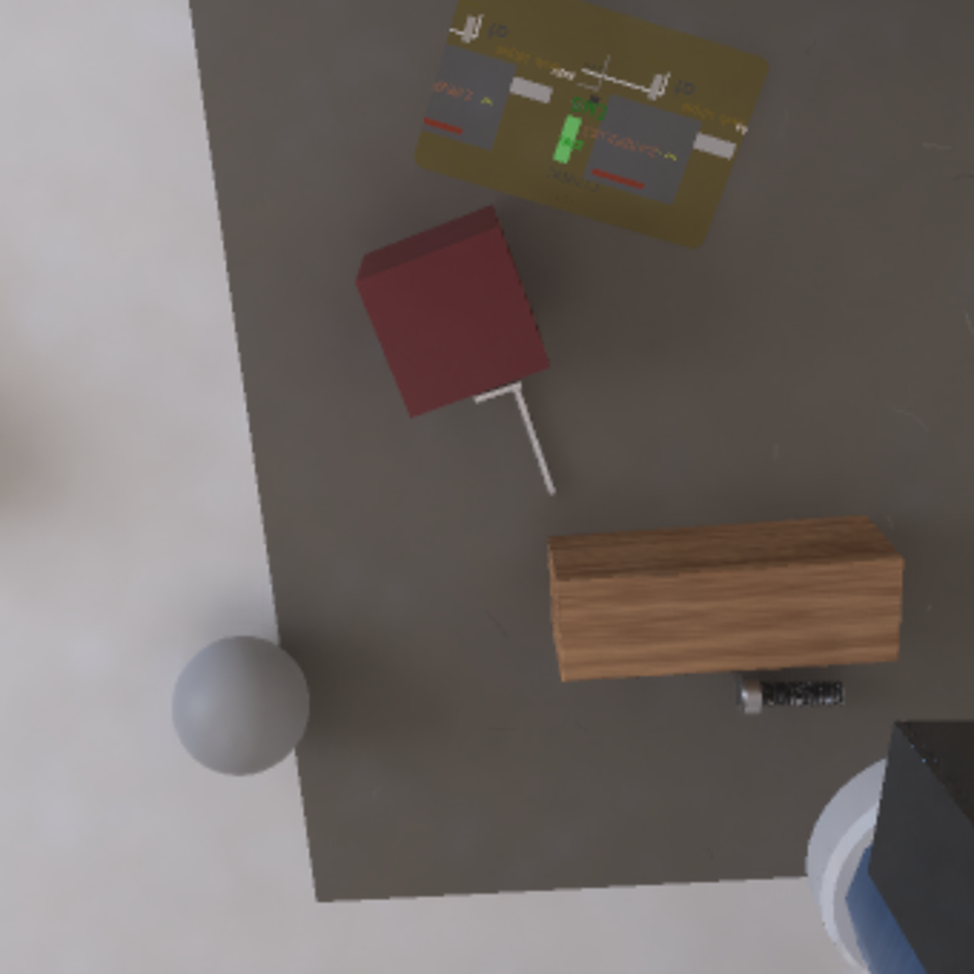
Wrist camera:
With respect to the fingers, the block at (x=451, y=313) is located on the right.
Lining my fingers up with the hex key at (x=528, y=428) takes a sideways move of 4.5 cm right.
The gripper's remaining advance to be level with the bolt is 23.3 cm.
The left/right gap between the gripper fingers and point (x=548, y=90) measures 4.7 cm right.
The straight-line distance between the gripper tips and the card is 25.4 cm.
The left/right gap between the gripper fingers and the bolt measures 12.8 cm right.
To reach the ball, the hand has to go left.
The gripper's remaining advance to be level with the hex key at (x=528, y=428) is 24.1 cm.
